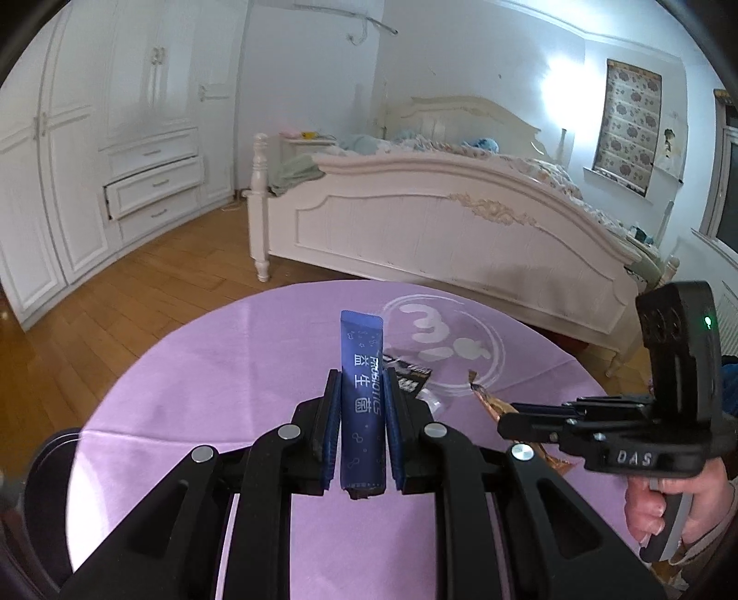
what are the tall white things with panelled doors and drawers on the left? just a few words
built-in wardrobe cabinets
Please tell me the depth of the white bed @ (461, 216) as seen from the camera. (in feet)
3.1 feet.
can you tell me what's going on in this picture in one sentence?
a black gripper holds a slim blue packet over a purple-covered surface in a bedroom, while a hand on the right holds another black gripper device.
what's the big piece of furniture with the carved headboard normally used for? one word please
sleeping
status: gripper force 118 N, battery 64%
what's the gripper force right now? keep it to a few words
118 N
